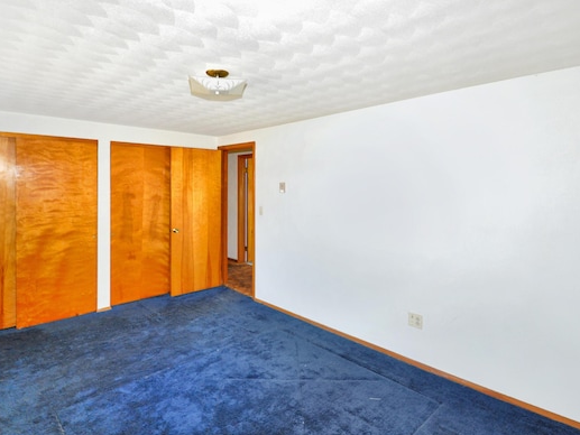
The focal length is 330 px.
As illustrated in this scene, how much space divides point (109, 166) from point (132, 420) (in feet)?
9.66

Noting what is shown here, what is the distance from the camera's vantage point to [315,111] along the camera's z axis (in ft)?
10.8

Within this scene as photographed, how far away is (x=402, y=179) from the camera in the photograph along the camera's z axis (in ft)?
9.64

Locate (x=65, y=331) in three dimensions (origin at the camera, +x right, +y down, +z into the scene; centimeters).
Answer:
(-238, 120, 340)

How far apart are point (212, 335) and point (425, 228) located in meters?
2.31

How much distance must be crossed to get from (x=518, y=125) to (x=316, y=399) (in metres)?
2.41

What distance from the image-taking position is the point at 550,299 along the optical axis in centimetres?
228

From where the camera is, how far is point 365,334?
3265mm

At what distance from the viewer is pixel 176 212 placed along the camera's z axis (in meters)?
4.49

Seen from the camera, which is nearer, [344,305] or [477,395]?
[477,395]

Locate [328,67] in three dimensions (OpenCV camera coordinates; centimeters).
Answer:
(24, -96, 210)

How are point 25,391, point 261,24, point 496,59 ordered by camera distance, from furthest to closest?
point 25,391 → point 496,59 → point 261,24

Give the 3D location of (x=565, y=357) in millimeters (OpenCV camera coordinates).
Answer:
(1794, 908, 2234)

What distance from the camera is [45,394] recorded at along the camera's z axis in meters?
2.38

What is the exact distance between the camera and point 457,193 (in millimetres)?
2647

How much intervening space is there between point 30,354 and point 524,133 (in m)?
4.41

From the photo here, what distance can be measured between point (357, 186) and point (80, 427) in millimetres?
2853

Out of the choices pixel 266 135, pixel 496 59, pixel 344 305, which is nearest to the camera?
pixel 496 59

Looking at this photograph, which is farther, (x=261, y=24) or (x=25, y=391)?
(x=25, y=391)

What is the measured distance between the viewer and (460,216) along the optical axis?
2.64 meters

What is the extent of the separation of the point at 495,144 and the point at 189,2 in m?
2.24

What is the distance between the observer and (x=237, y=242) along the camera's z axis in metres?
6.65

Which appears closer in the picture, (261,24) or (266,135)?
(261,24)
